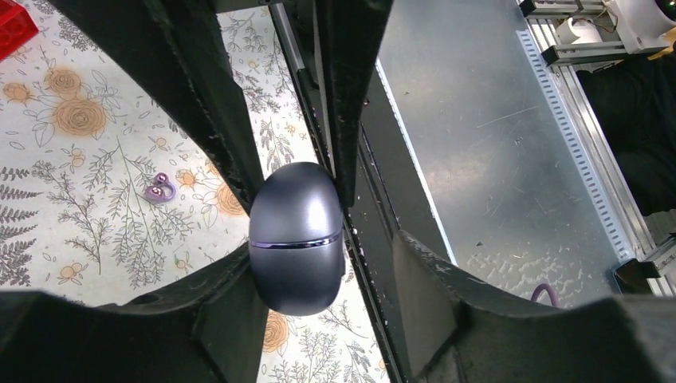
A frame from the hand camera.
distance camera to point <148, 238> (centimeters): 34
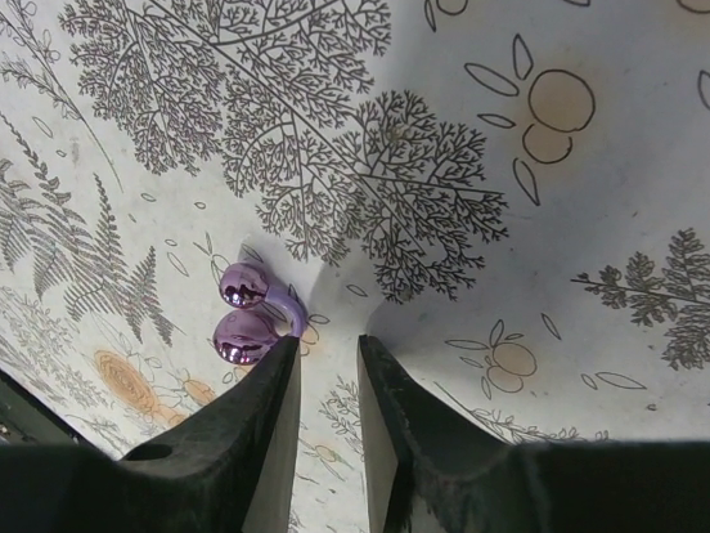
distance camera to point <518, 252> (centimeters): 11
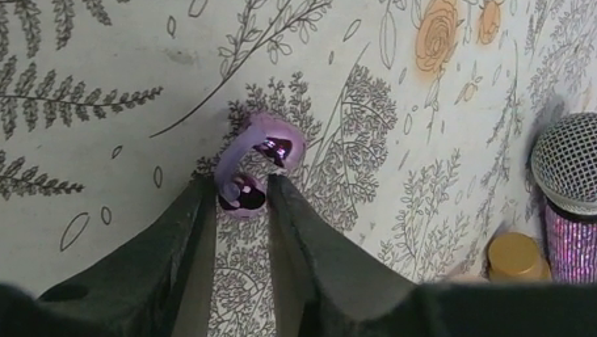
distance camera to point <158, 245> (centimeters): 9
